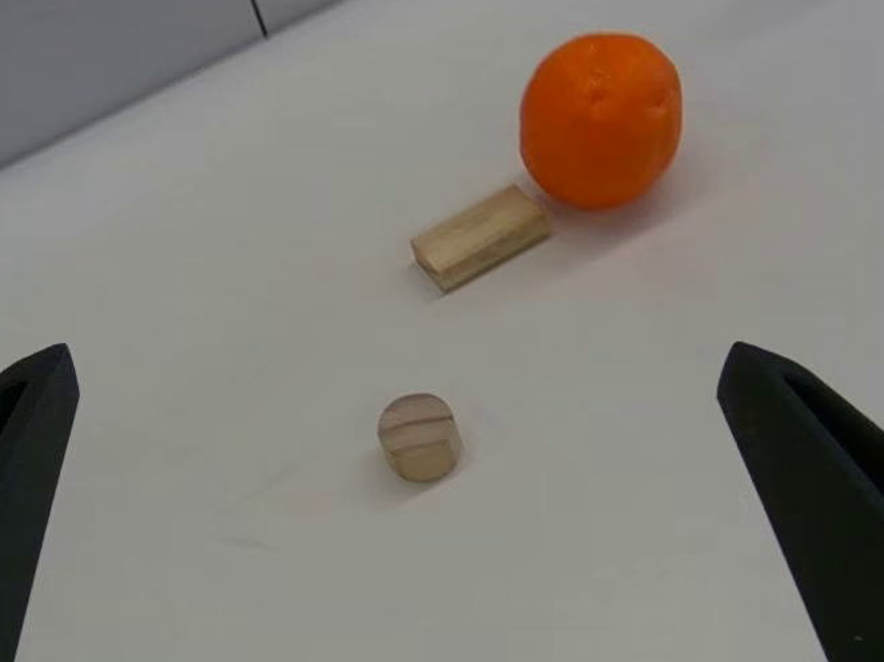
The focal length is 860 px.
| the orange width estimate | 0.07 metres |
